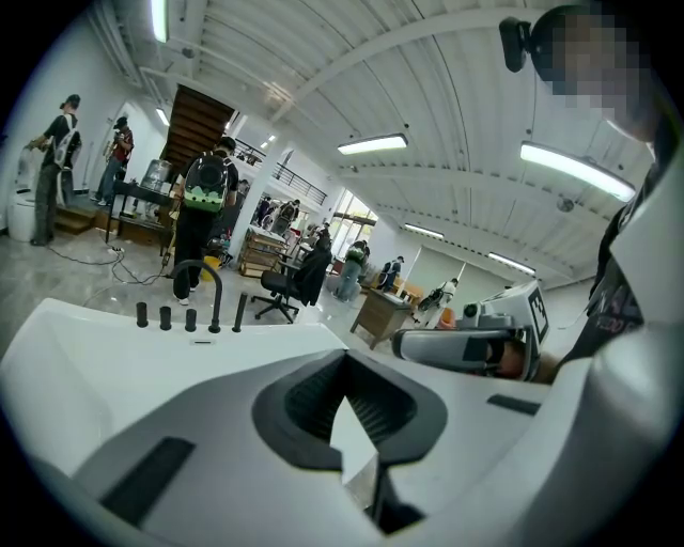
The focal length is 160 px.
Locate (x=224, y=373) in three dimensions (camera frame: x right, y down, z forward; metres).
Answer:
(-0.440, 0.375, 0.460)

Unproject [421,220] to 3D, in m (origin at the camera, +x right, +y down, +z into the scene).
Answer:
(1.986, -1.328, 3.817)

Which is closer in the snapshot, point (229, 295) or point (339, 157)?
point (229, 295)

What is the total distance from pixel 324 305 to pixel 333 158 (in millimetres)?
2924

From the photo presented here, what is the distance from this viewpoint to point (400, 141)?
1439 mm

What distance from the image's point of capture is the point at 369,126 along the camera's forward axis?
1.71 m

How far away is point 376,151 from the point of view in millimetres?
2200

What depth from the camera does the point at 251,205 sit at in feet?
7.99

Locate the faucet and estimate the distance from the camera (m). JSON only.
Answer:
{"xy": [216, 308], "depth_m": 0.512}

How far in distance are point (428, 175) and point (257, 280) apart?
10.022 ft

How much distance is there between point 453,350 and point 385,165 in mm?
3144

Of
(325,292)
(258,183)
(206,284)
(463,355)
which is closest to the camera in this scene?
(463,355)

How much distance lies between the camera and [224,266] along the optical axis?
228.0cm

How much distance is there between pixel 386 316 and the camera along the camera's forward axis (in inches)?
73.75

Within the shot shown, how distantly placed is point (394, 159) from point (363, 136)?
62.1cm

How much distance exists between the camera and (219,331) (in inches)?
21.11

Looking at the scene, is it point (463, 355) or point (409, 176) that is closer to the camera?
point (463, 355)

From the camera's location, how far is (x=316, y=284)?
167.0 cm
